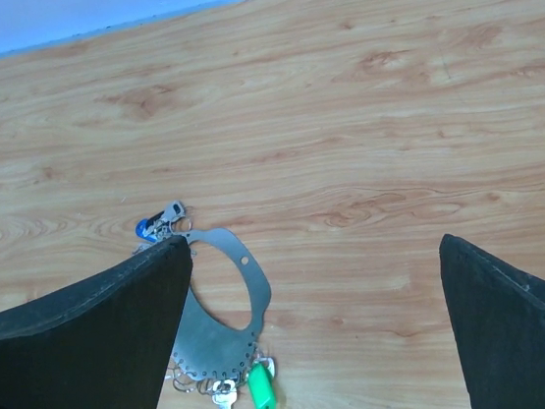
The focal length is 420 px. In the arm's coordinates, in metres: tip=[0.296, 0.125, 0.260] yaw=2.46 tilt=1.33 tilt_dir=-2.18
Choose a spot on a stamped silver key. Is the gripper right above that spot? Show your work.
Stamped silver key: at (225, 395)
Where the gripper would land: (389, 335)
Gap right in the image ~ -0.151 m
Gap up in the image ~ -0.048 m
Image right, in the arm's axes = (cos(yaw), sin(yaw)) = (cos(2.46), sin(2.46)) = (-0.777, 0.630)
Image up, in the arm's axes = (-sin(yaw), cos(yaw)) = (-0.630, -0.777)
Move = gap right * image right + gap up * image up = -0.151 * (-0.777, 0.630) + (-0.048) * (-0.630, -0.777) = (0.148, -0.058) m
Goal = tip + move = (0.296, 0.125) + (0.148, -0.058) = (0.444, 0.067) m
Distance to move = sqrt(0.148**2 + (-0.058)**2) = 0.159 m
Lined up (within 0.02 m)? 0.159 >= 0.02, so no
